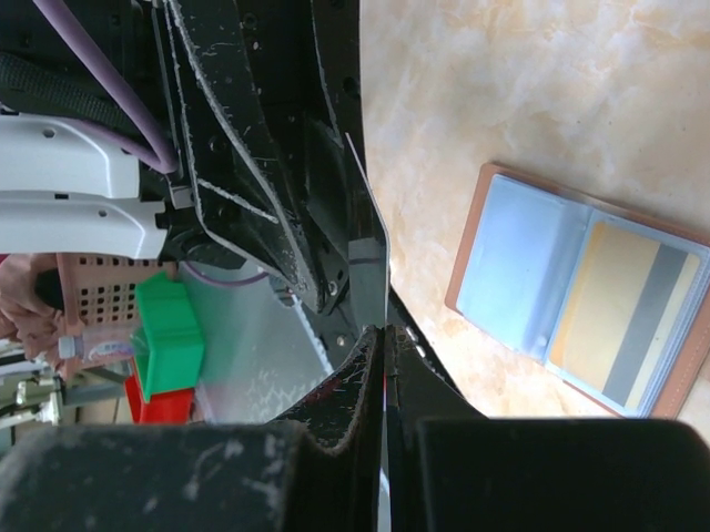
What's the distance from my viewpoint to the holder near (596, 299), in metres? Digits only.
0.241
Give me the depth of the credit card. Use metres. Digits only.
0.182
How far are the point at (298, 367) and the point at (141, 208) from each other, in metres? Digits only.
0.243
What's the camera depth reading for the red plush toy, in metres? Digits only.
Not in view.
